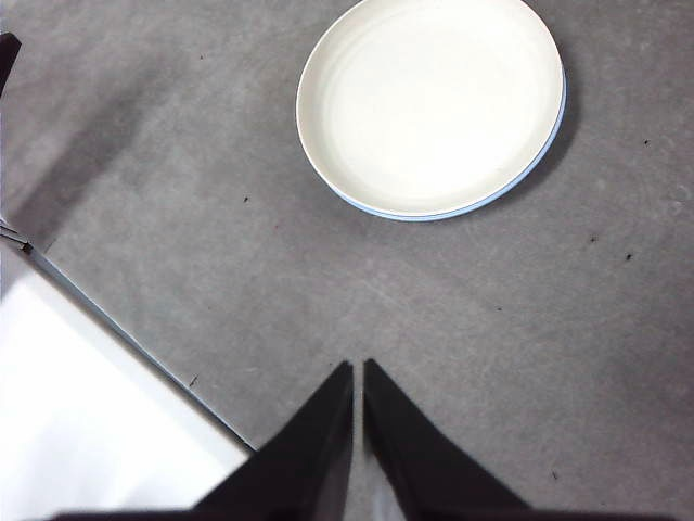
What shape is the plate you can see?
The plate is round.
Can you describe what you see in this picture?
I see a cream-white plate with a light blue outer edge on a grey, speckled surface, with a bright white object at the lower left and dark gripper fingers at the bottom.
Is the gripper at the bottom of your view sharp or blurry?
The gripper at the bottom of my view is blurry.
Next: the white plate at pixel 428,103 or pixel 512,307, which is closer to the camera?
pixel 512,307
